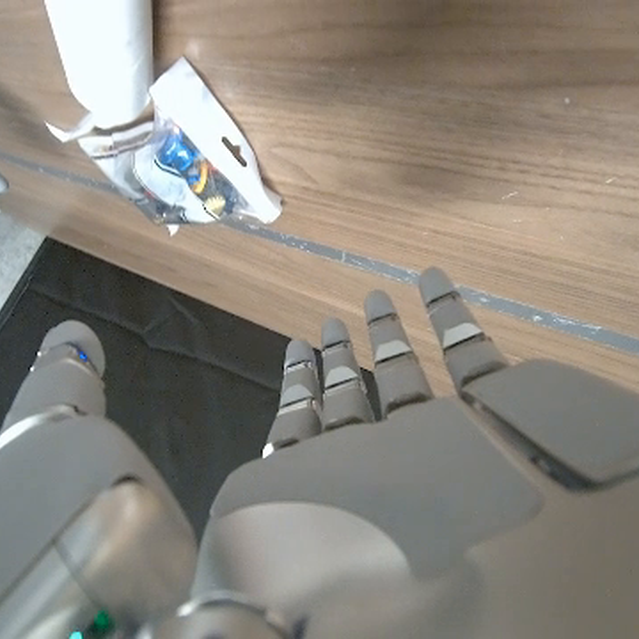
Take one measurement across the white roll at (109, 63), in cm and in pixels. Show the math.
Physical size: about 4.6 cm
Edge pixels: (63, 63), (151, 63)
Size in the image = 151 - 63 = 88 px
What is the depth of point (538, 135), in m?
0.177
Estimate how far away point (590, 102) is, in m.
0.157
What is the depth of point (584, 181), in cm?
18.6
